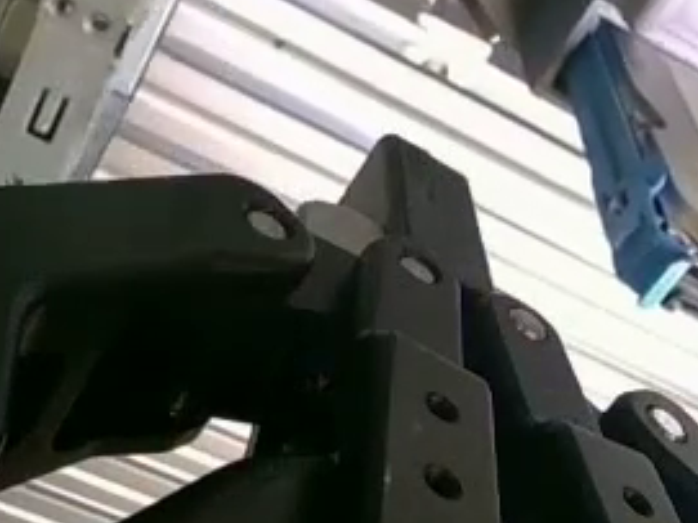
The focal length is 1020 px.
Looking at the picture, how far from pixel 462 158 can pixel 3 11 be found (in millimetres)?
222

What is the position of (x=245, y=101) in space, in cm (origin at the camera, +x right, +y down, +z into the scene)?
(-3.9, -6.0, 38.4)

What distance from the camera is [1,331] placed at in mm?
79

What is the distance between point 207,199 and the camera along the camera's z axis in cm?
10.6

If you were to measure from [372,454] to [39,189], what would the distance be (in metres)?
0.04

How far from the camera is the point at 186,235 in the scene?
9.9cm

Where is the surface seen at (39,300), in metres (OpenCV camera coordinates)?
(-0.025, 0.003, 0.083)

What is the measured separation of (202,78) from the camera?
0.38 m

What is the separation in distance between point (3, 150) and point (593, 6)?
19.1 centimetres

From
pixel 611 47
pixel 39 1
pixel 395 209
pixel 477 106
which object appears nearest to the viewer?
pixel 395 209

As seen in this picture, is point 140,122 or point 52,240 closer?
point 52,240

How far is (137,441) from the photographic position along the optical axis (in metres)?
0.10

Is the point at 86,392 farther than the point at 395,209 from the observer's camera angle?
No

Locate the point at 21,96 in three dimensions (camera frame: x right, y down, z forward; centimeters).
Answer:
(-6.4, -3.2, 19.8)

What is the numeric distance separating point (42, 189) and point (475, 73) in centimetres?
29.6

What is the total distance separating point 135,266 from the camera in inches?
3.60

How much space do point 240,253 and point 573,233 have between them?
1.075 ft

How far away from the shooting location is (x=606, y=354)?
446 millimetres

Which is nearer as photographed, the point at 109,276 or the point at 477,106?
the point at 109,276

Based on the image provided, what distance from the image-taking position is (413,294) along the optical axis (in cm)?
10.8

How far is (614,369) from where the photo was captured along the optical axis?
0.45 meters

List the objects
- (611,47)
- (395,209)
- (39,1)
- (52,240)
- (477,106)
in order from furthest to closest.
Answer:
(477,106), (611,47), (39,1), (395,209), (52,240)
